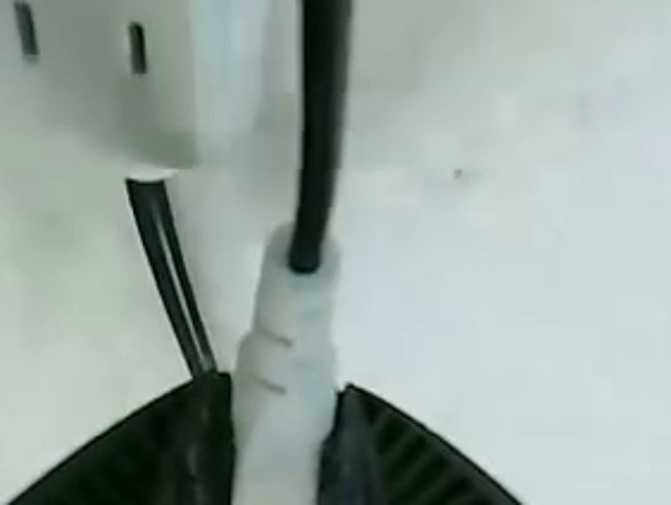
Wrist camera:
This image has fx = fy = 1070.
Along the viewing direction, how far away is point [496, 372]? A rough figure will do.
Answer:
15 cm
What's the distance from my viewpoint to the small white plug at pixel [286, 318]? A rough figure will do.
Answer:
12 cm
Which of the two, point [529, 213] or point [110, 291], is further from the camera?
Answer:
Point [110, 291]
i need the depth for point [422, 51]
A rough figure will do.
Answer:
12 cm
